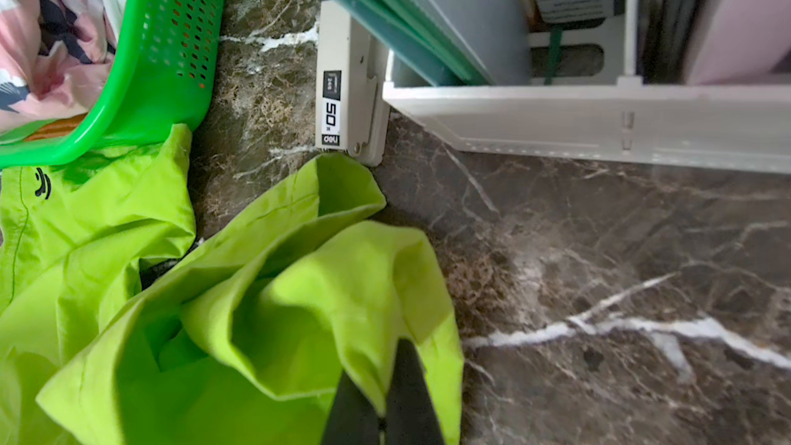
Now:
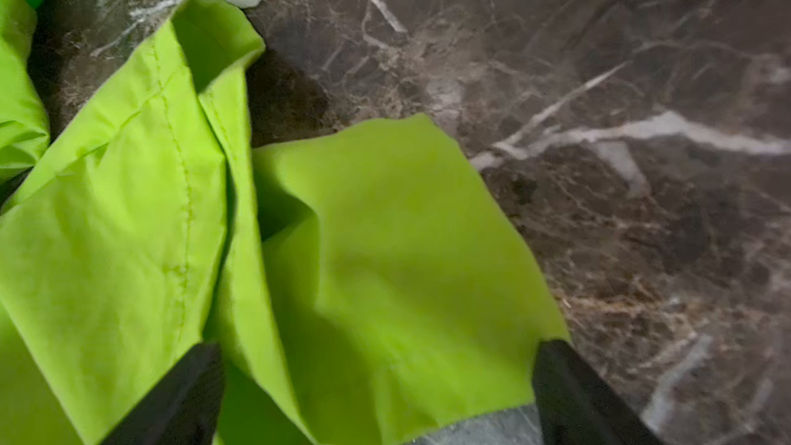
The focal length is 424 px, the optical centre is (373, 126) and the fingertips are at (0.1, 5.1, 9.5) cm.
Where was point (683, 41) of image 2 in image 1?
[721, 264]
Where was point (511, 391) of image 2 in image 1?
out of view
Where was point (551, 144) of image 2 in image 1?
[615, 326]
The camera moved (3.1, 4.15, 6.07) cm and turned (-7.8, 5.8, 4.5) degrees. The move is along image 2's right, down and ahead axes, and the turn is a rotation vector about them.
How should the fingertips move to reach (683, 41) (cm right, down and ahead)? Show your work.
Same point in image 1: (721, 264)
Lens distortion: small, but non-square pixels can throw off triangulation
Estimated depth ≈ 13.0 cm
Right of the camera = (x - centre x) × depth / focal length = (683 - 373) × 13.0 / 424 = 9.5 cm
Down from the camera = (y - centre y) × depth / focal length = (41 - 126) × 13.0 / 424 = -2.6 cm
Offset = (right, down, depth) - fingertips = (9.5, -2.6, 13.0) - (0.1, 5.1, 9.5) = (9.4, -7.7, 3.5) cm
Between the fingers? no
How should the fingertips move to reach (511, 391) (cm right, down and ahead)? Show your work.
Same point in image 1: out of view, so can't triangulate
Estimated depth ≈ 10.2 cm
Right of the camera ≈ 3.3 cm
Down from the camera ≈ 5.9 cm
Offset = (right, down, depth) - fingertips = (3.3, 5.9, 10.2) - (0.1, 5.1, 9.5) = (3.2, 0.8, 0.7) cm
Between the fingers? maybe
